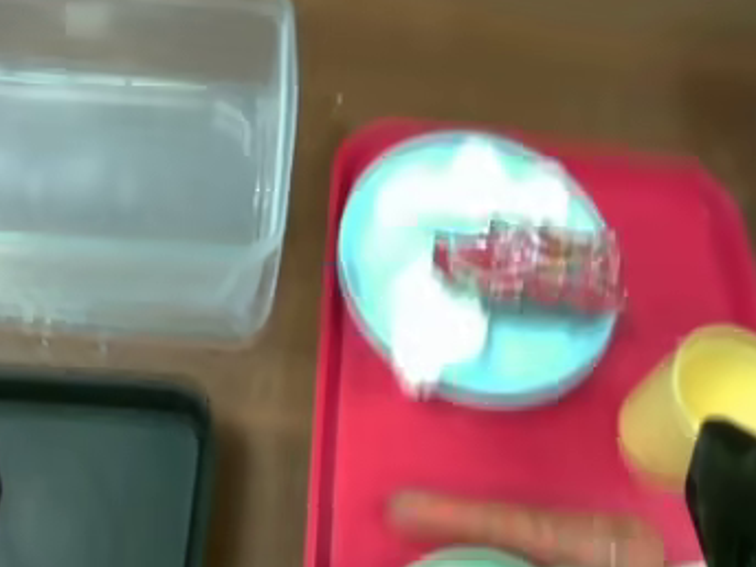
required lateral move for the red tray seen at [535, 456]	right
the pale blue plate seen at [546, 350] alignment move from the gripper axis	12.3 cm right, 20.6 cm down
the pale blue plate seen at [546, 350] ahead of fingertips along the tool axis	28.7 cm
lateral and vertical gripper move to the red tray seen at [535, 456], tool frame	11.0 cm right, 24.5 cm down
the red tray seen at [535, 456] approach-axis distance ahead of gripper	23.9 cm
